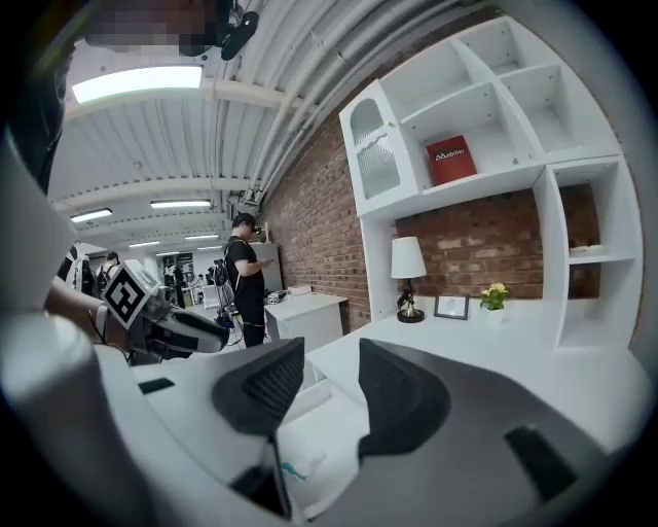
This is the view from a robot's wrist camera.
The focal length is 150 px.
the red box @ (x=449, y=159) vs the spot at (x=269, y=217) nearer: red box @ (x=449, y=159)
depth at the spot at (x=270, y=157) (millimetres): 2164
camera depth of the spot at (x=334, y=142) (millimetres): 1242
closest between the spot at (x=454, y=168) and the spot at (x=357, y=244): spot at (x=454, y=168)
the spot at (x=463, y=294) distance from lens (millimetres): 560
distance camera to the spot at (x=376, y=131) (millimetres): 539
estimated 3D distance, the red box @ (x=449, y=159) to the spot at (x=269, y=217) (millimetres): 3198
